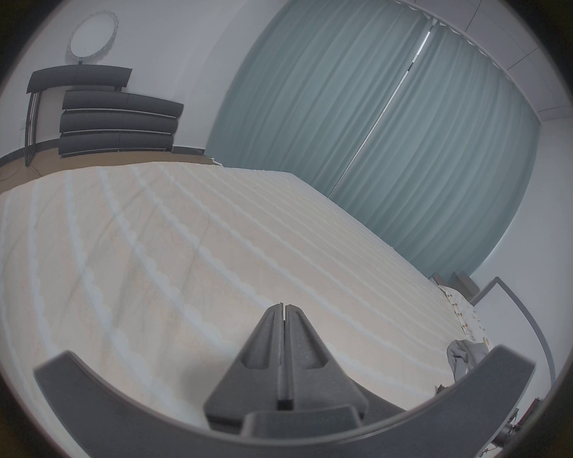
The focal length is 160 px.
Q: How far does the camera sit from the spot at (273, 167) in feet? Tell me briefly.
A: 5.0 ft from the camera.
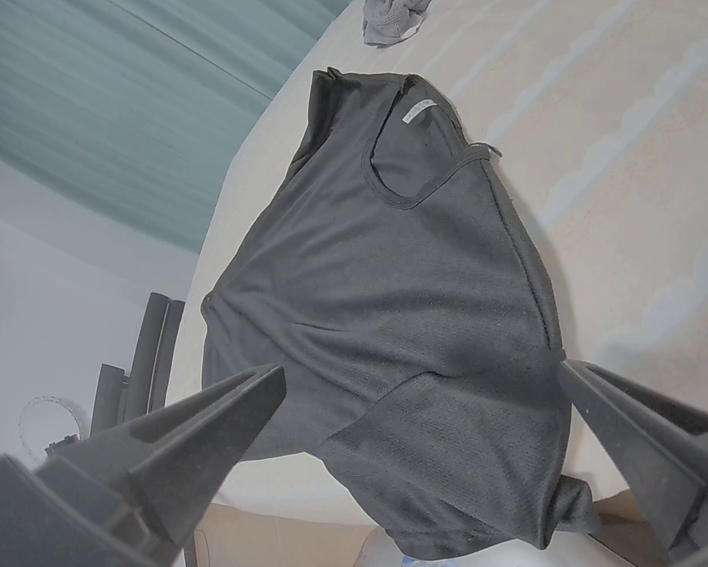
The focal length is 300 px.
Q: How far does the camera sit from the spot at (556, 233) in feet? Tell me briefly.
A: 0.4 ft from the camera.
